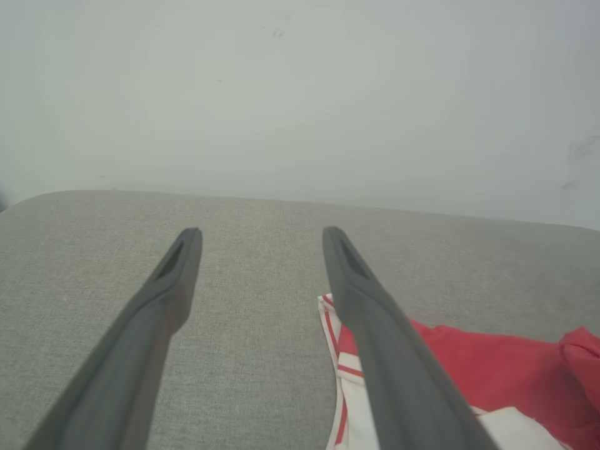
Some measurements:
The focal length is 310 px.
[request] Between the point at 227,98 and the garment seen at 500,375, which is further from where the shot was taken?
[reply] the point at 227,98
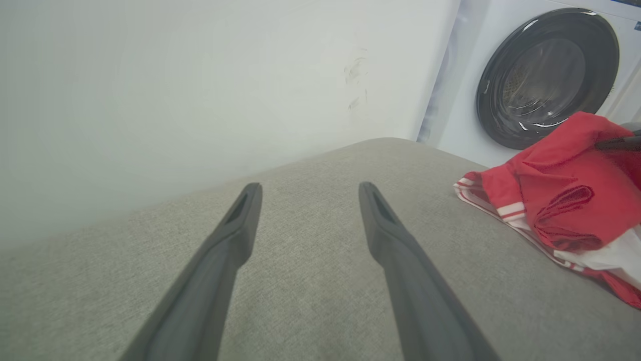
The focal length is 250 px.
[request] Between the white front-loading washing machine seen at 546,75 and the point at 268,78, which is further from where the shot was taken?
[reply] the white front-loading washing machine seen at 546,75
